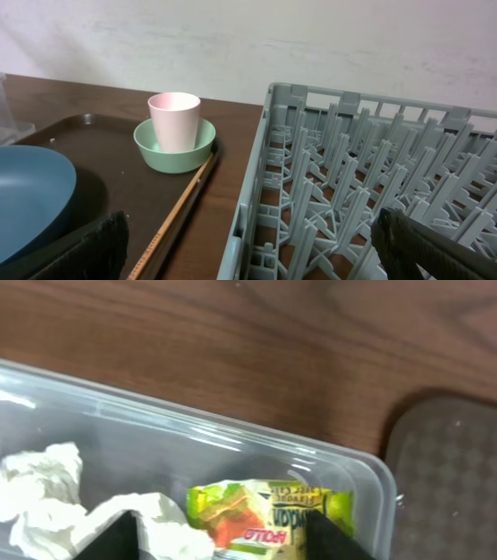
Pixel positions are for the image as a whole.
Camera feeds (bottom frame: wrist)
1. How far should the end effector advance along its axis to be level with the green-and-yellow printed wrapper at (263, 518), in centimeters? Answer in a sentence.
Projected onto the approach axis, the distance from the fingertips to the green-and-yellow printed wrapper at (263, 518) comes to 10.5 cm.
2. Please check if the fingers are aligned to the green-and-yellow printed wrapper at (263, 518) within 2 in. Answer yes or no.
No.
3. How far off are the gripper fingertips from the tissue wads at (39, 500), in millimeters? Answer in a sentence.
The gap from the gripper tips to the tissue wads at (39, 500) is around 193 mm.
